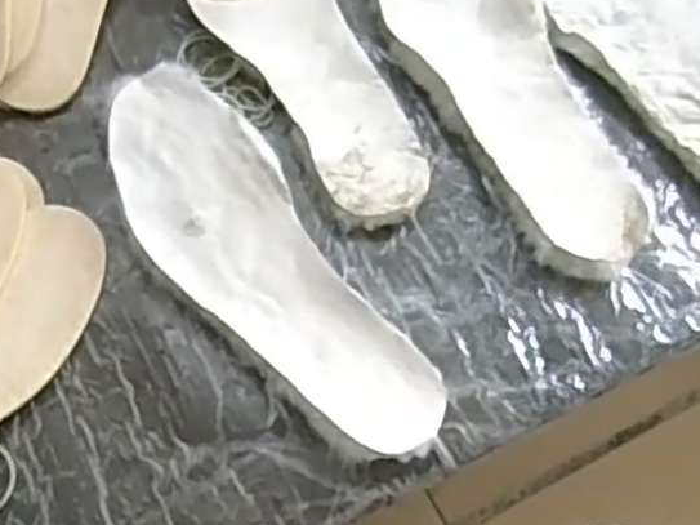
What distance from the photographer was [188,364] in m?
0.543

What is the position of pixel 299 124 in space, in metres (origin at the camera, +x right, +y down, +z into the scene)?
(-0.031, -0.084, 0.587)

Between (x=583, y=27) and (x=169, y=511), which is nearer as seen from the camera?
(x=169, y=511)

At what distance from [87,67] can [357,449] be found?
0.983 feet

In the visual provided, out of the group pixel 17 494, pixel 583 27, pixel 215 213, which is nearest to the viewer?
pixel 17 494

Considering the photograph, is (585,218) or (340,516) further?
(585,218)

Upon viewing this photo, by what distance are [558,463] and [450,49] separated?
85.3 cm

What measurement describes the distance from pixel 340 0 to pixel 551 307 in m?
0.246

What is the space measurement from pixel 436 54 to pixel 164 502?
325 millimetres

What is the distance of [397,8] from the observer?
630 millimetres

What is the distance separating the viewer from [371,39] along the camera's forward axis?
629 mm

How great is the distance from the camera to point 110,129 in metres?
0.578

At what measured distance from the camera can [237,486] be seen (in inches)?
20.40

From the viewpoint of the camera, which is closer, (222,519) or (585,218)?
(222,519)

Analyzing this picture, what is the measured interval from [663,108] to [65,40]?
373 millimetres

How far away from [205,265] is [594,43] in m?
0.283

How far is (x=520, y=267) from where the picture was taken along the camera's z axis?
1.905ft

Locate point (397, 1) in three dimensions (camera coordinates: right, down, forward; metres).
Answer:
(0.030, -0.168, 0.631)

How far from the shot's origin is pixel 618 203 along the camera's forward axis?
22.80 inches

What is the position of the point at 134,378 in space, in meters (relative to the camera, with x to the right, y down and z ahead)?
(-0.123, 0.066, 0.540)

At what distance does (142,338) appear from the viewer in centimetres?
54.8

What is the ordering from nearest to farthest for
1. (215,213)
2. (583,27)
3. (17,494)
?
1. (17,494)
2. (215,213)
3. (583,27)

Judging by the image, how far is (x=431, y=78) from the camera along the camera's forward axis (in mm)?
596
